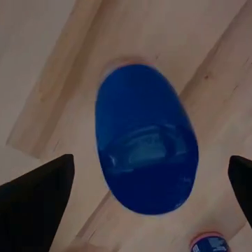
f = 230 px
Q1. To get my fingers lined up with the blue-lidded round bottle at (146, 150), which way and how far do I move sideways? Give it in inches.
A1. That's 0.2 in to the left.

